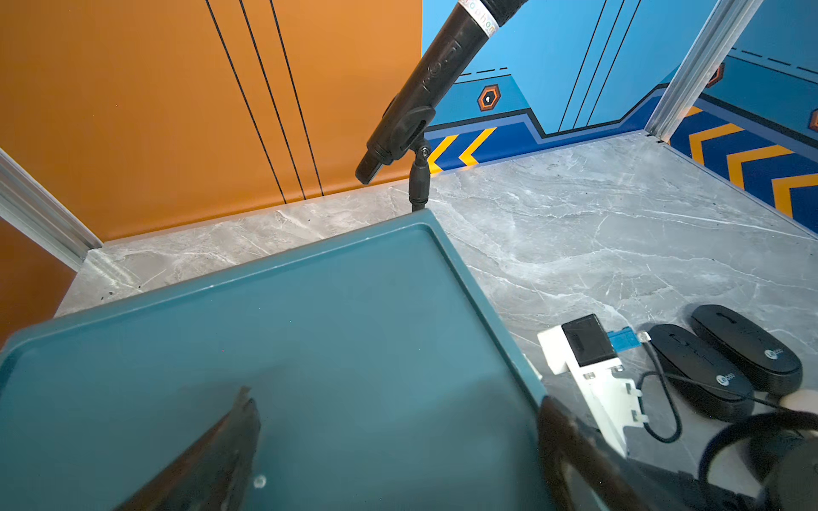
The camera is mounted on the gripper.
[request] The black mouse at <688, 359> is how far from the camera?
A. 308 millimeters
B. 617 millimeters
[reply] A.
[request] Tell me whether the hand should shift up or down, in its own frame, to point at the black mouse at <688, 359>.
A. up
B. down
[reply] B.
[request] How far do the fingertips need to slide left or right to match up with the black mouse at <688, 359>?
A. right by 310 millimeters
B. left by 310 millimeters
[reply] A.
